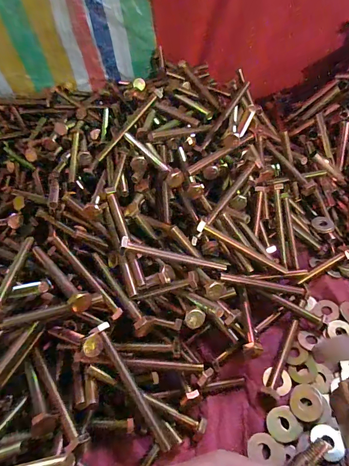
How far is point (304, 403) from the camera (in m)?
0.253
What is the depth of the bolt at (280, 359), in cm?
28.4
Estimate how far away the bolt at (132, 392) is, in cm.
23.7
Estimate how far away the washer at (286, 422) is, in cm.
24.8
